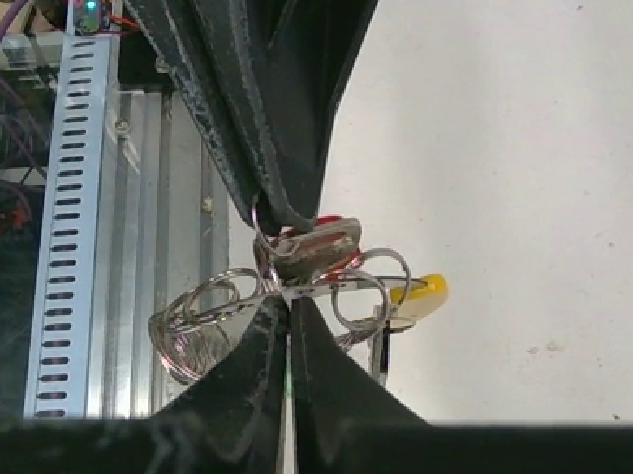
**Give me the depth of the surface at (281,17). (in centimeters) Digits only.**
13.1

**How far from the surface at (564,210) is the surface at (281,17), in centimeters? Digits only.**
34.6

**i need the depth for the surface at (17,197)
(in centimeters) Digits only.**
43.3

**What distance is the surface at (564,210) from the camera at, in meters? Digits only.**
0.429

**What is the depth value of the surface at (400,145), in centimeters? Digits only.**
44.6

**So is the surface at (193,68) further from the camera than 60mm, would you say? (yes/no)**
Yes

